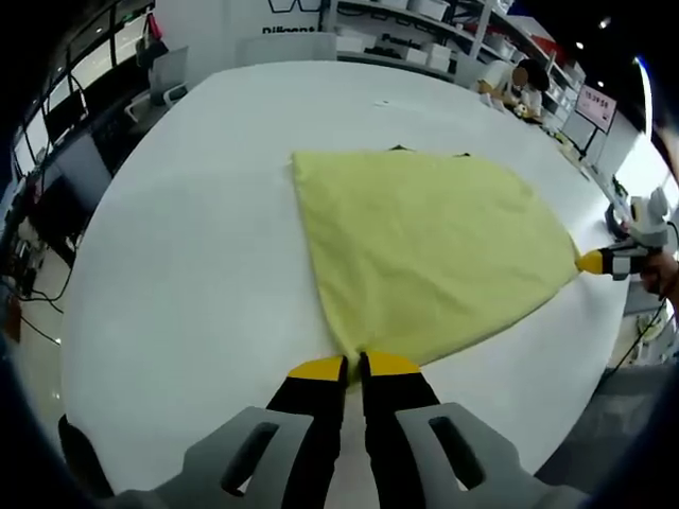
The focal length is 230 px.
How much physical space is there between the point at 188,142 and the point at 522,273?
427 mm

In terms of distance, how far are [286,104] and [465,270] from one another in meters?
0.360

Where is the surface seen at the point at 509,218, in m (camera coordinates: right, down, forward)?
(0.185, -0.040, 0.201)

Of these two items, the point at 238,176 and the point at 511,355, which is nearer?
the point at 511,355

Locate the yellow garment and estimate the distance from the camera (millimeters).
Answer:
[424,249], 160 millimeters

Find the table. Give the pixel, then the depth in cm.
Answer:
(192,255), 14.2 cm

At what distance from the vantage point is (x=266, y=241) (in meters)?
0.157

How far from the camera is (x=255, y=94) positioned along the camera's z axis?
1.115ft

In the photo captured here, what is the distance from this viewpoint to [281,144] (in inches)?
9.05

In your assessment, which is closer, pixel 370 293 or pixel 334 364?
pixel 334 364

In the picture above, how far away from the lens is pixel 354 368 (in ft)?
0.365

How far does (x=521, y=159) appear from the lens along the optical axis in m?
0.349

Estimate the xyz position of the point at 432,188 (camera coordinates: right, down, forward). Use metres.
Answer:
(0.086, -0.066, 0.204)

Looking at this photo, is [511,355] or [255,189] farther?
[255,189]

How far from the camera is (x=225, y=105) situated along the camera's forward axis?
1.007 feet

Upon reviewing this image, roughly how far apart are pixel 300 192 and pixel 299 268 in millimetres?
73

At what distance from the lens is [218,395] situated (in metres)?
0.096

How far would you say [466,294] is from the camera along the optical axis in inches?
5.60

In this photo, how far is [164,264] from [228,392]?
0.356ft
